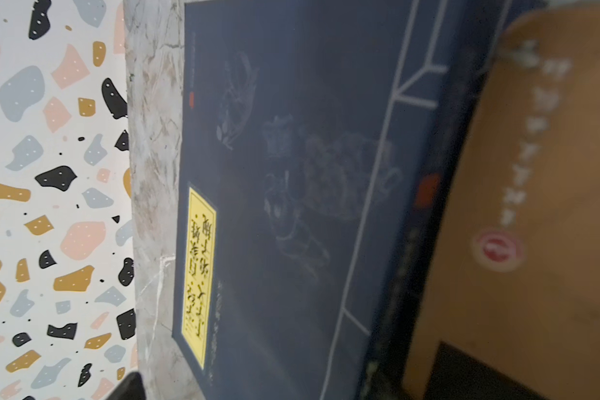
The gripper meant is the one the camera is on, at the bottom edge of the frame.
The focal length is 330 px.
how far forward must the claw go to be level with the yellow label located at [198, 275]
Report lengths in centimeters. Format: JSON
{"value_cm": 7.1}
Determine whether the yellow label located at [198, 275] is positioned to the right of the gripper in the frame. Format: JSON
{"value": false}
